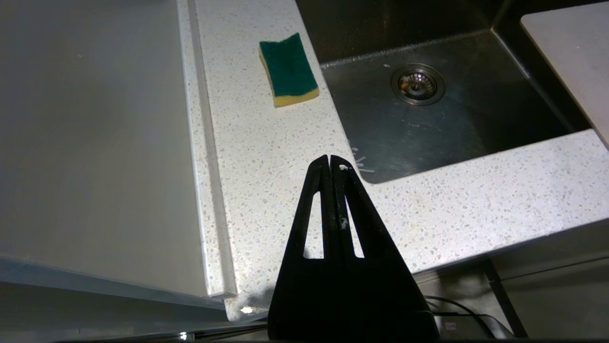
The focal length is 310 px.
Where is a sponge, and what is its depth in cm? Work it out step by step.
Location: (282, 54)
Edge pixels: (268, 75), (308, 63)
Apparent size = sqrt((308 - 268)**2 + (75 - 63)**2) = 42 px
Real size ~ 5.5 cm
Distance from the camera = focal length * real size / apparent size = 310 * 5.5 / 42 = 40.6 cm
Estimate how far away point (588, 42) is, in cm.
42.4
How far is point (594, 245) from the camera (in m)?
0.643
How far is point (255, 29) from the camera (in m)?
0.468
